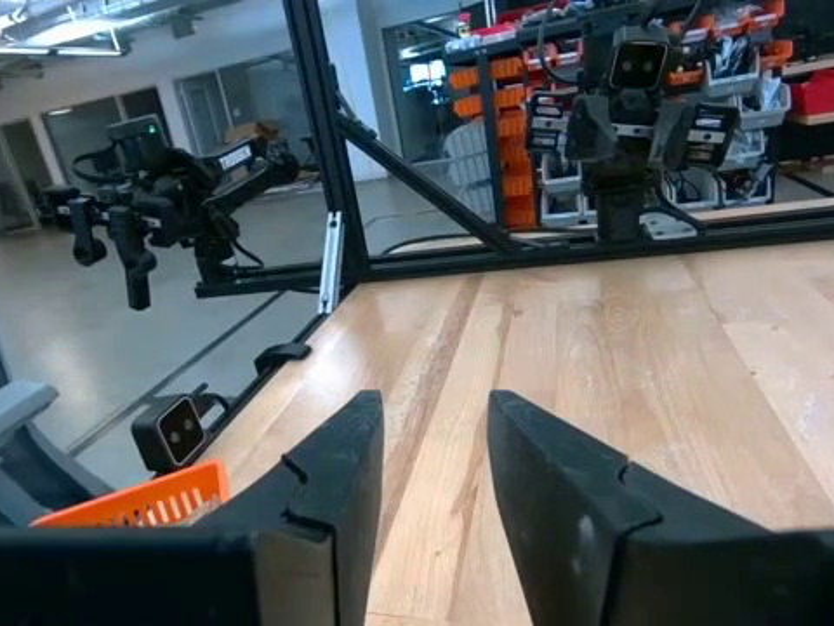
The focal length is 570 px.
- How far left/right, up/down and in/out from the fingertips is the orange basket @ 160,503?
1. right 139 millimetres, then down 160 millimetres, then forward 173 millimetres
2. left 139 millimetres, then up 160 millimetres, then forward 173 millimetres
3. right 139 millimetres, then up 160 millimetres, then forward 173 millimetres
4. left 139 millimetres, then down 160 millimetres, then forward 173 millimetres
- 4.
